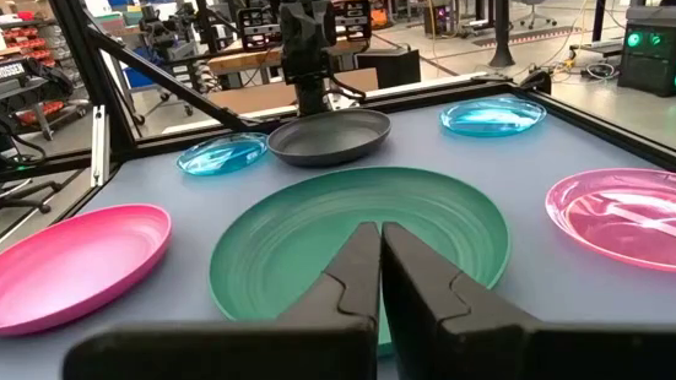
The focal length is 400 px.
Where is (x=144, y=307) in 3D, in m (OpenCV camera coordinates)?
(-0.178, 0.108, 0.367)

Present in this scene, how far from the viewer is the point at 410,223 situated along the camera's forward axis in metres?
0.398

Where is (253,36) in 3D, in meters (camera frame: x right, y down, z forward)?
(-0.116, -0.212, 0.543)

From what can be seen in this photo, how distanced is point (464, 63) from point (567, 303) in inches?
156.74

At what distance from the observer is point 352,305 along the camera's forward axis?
2.50 inches

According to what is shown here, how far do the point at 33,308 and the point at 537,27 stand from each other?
5410 mm

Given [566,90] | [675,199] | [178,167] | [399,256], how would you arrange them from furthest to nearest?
[566,90] > [178,167] > [675,199] > [399,256]

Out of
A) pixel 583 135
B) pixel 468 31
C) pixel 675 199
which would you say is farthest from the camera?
pixel 468 31

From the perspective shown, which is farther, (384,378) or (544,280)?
(544,280)

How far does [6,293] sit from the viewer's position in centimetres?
40.6

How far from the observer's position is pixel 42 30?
12.058 feet

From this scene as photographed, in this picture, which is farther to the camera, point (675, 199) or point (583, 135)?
point (583, 135)

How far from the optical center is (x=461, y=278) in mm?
73

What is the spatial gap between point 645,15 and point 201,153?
3.804 metres

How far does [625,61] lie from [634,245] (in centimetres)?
366.9

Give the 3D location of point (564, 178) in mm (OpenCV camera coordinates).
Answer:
(262, -14, 457)

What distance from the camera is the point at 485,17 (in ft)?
15.477

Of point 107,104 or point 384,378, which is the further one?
point 107,104

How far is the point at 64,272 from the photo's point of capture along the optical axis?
430mm

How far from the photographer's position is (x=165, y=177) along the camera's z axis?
0.648 m

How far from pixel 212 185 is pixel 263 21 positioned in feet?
0.799

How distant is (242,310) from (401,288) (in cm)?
25.7

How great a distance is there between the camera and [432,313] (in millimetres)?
65
